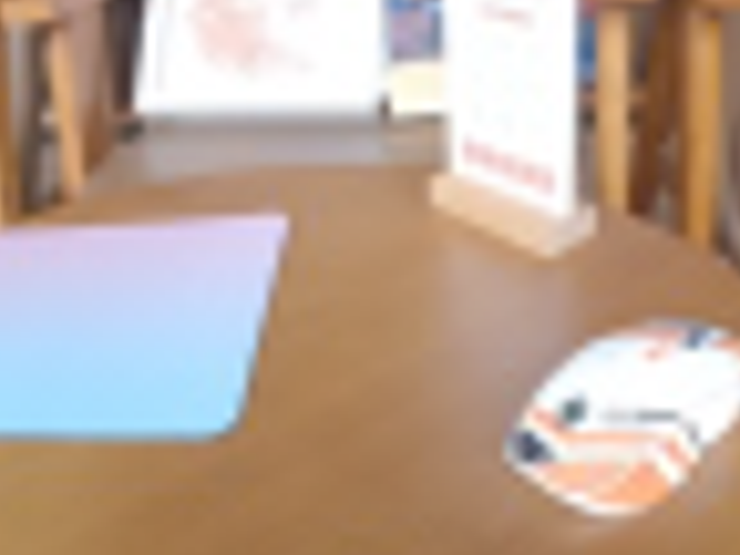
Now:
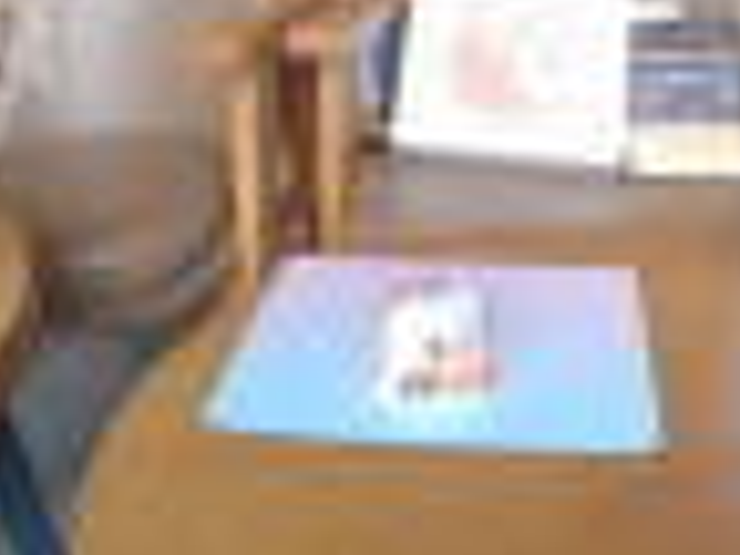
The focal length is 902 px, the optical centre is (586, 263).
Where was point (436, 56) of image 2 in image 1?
[182, 14]
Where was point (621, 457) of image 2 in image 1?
[176, 444]
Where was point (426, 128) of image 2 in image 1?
[173, 91]
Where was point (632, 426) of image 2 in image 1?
[215, 402]
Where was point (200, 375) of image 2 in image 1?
out of view
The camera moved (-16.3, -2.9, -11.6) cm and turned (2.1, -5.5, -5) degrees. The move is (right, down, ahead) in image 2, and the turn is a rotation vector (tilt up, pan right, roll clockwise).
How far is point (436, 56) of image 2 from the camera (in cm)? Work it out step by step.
Same point in image 1: (182, 14)
Lens distortion: too large to triangulate
Depth: about 112.5 cm
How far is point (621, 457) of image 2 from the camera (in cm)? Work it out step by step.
Same point in image 1: (176, 444)
Lens distortion: too large to triangulate
Depth: about 48.7 cm
